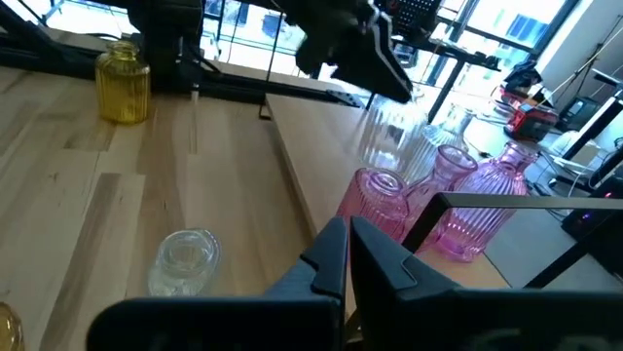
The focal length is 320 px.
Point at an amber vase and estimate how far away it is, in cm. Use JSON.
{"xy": [122, 73], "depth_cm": 38.5}
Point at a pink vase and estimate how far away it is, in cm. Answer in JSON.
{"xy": [470, 227], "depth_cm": 31.6}
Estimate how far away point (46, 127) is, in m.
0.370
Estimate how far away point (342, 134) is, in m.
0.497
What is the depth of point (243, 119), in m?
0.527
